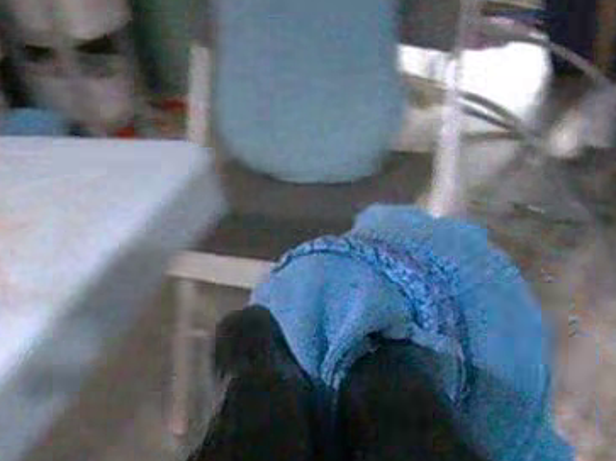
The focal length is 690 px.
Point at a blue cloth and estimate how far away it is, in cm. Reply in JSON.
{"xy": [309, 99], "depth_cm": 91.5}
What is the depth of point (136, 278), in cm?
39.9
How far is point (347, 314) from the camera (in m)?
0.09
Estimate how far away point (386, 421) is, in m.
0.07
